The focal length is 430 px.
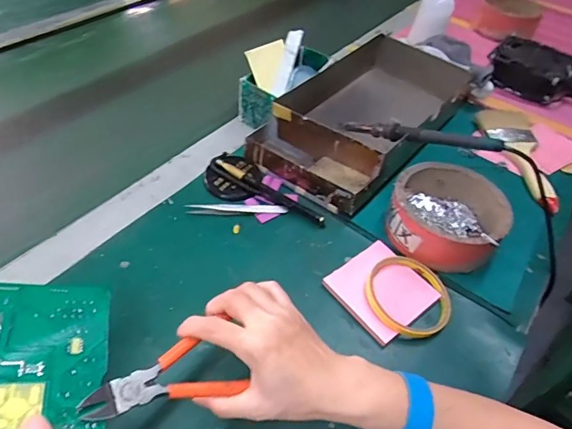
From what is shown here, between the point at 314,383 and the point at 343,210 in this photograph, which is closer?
the point at 314,383

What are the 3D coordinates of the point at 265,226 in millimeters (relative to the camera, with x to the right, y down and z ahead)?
(-23, 14, 479)

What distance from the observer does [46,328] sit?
29.3 centimetres

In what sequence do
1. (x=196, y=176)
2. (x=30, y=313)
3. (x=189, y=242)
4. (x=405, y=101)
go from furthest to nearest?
(x=405, y=101) → (x=196, y=176) → (x=189, y=242) → (x=30, y=313)

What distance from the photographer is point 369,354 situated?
0.392 m

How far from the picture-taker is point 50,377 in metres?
0.270

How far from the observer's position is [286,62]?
0.598m

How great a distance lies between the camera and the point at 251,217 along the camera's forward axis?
48.5cm

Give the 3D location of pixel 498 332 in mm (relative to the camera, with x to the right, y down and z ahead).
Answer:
(205, 114, 416)

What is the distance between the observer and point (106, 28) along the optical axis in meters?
0.787

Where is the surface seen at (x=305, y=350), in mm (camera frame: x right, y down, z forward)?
(14, 95, 301)

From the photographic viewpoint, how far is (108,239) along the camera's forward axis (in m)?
0.453

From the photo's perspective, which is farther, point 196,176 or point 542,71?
point 542,71

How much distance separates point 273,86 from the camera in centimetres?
57.9

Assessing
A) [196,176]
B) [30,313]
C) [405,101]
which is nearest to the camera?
[30,313]

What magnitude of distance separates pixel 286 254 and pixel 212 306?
0.476 ft

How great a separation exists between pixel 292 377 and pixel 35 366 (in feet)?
0.540

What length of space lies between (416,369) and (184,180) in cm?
32.4

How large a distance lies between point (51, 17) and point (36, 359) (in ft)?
2.340

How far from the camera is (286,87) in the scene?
60.1 cm

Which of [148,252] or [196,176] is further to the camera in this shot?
[196,176]

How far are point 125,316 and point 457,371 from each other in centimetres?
30.6

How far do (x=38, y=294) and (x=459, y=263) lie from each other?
381 millimetres
